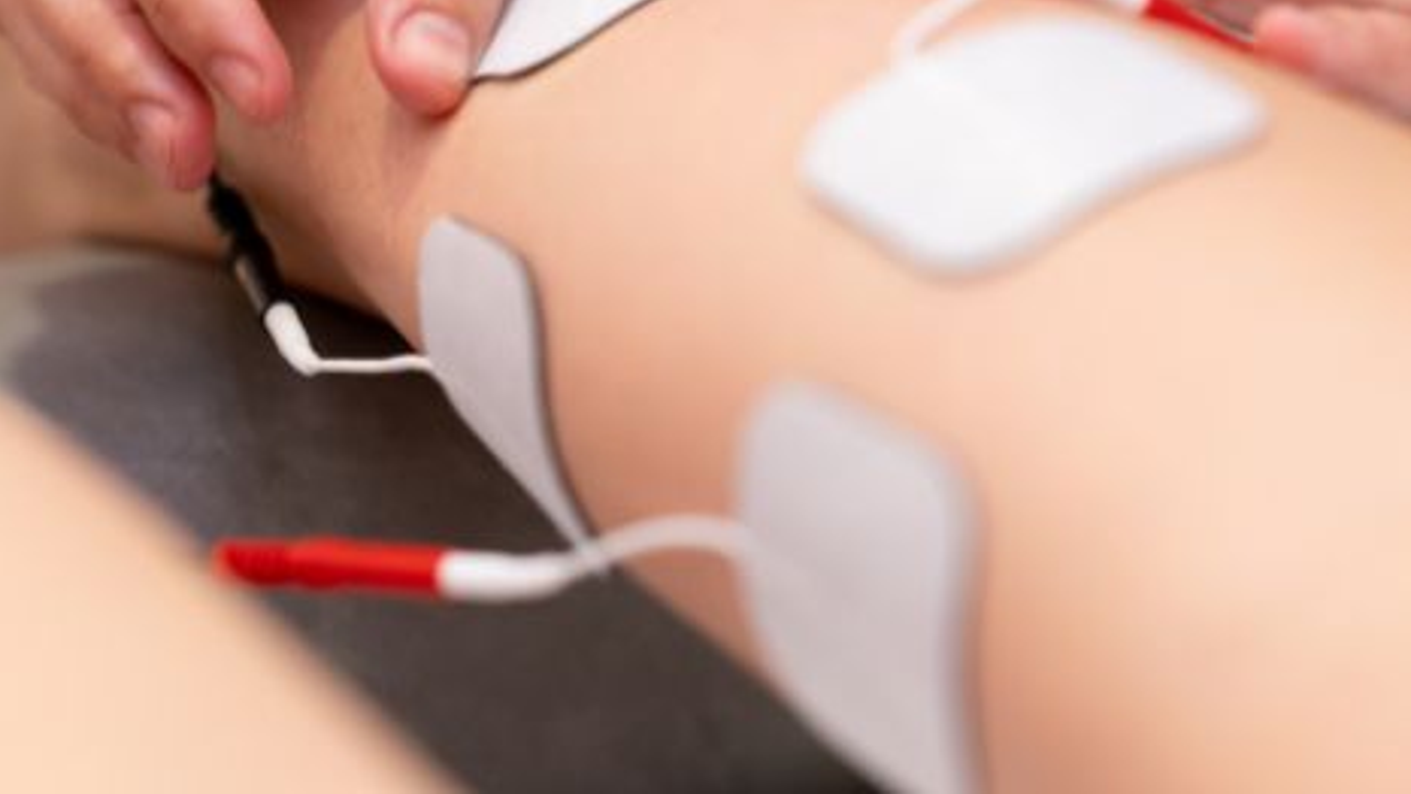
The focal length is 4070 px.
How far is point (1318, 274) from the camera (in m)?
0.538
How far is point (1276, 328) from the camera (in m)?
0.533
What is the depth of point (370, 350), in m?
0.709
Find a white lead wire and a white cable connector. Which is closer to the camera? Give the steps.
White lead wire: pixel (585, 559), depth ≈ 57.6 cm
White cable connector: pixel (319, 365), depth ≈ 67.5 cm
Depths: 57.6 < 67.5
Answer: white lead wire
